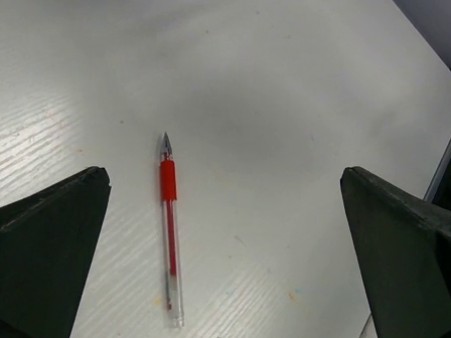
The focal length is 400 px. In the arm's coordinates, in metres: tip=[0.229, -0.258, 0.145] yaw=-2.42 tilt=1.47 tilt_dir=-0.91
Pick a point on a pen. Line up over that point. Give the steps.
Pen: pixel (168, 170)
Going straight down, the gripper lands at: (124, 257)
Error right in the picture ≈ 0.021 m
Error up in the picture ≈ 0.063 m
Picture right, in the arm's axes = (cos(yaw), sin(yaw)) = (cos(-2.42), sin(-2.42)) = (-0.751, -0.661)
Picture up, in the arm's axes = (-sin(yaw), cos(yaw)) = (0.661, -0.751)
Move = error right × picture right + error up × picture up = 0.021 × (-0.751, -0.661) + 0.063 × (0.661, -0.751) = (0.026, -0.061) m
New position = tip + move = (0.229, -0.258) + (0.026, -0.061) = (0.255, -0.319) m
Length of the move = √(0.026² + (-0.061)²) = 0.066 m
Lined up before moving (within 0.02 m)? 0.066 ≥ 0.02, so no
